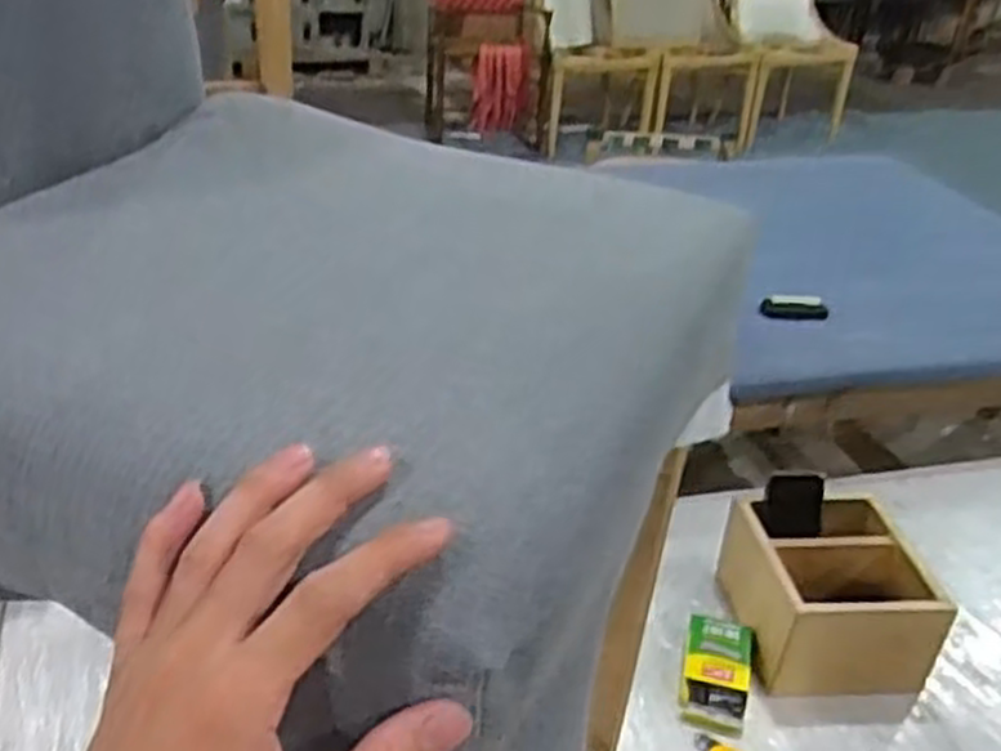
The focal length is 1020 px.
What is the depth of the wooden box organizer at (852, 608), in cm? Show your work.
Endpoints: (724, 600), (952, 600)
Actual size: about 28.5 cm
Size in pixels = 952 - 724 = 228 px
Depth = focal length * actual size / size in pixels = 1020 * 28.5 / 228 = 127.5 cm
